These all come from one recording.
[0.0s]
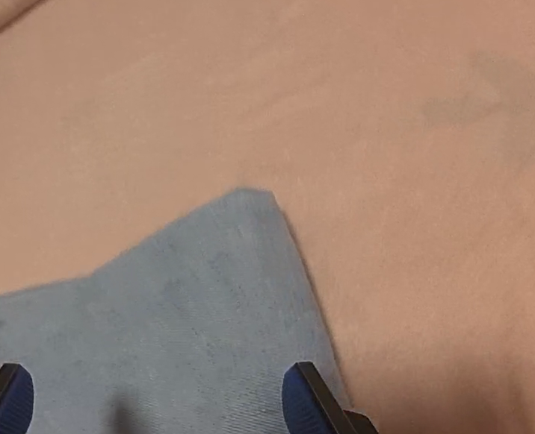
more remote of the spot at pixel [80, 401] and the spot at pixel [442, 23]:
the spot at pixel [442, 23]
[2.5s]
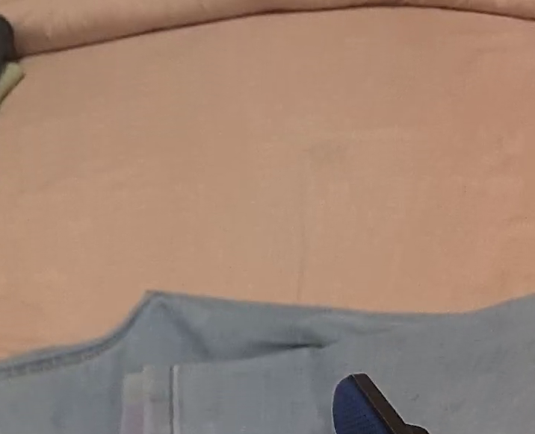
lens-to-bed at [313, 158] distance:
34 cm
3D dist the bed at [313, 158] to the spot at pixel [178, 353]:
19 cm
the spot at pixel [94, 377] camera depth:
21 cm
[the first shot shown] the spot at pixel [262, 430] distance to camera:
14 cm
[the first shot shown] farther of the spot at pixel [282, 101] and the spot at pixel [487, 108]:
the spot at pixel [282, 101]
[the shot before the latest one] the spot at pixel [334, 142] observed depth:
21 cm
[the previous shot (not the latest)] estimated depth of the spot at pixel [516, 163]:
18 cm
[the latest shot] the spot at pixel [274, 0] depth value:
54 cm
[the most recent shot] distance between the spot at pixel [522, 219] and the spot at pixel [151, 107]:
33 cm
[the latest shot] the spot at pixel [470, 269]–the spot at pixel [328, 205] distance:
10 cm
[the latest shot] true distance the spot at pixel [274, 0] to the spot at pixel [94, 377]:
49 cm
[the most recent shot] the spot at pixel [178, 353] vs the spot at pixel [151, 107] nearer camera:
the spot at pixel [178, 353]
